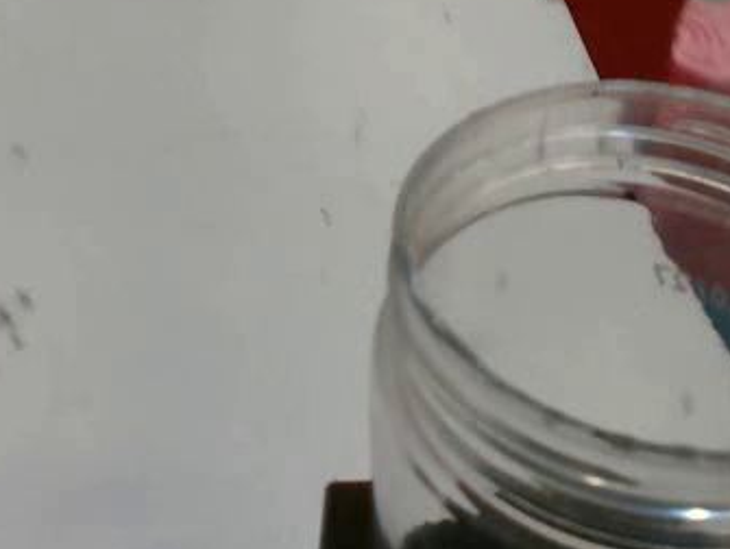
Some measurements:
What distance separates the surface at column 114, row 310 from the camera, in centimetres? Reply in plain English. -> Close to 43.3 cm.
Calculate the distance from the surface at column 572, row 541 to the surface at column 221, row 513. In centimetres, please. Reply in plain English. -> About 24.8 cm apart.
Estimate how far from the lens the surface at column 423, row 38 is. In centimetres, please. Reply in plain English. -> I'd estimate 58.8 cm.
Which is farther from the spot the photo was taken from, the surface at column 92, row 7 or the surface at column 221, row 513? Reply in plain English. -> the surface at column 92, row 7
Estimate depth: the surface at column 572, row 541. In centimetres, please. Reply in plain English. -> Roughly 13.5 cm.
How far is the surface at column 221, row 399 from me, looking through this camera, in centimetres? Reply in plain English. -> Depth: 40.6 cm.
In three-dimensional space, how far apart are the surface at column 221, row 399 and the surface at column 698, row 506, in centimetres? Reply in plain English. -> ~28.7 cm
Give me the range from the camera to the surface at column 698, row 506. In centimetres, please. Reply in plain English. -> Close to 13.1 cm.
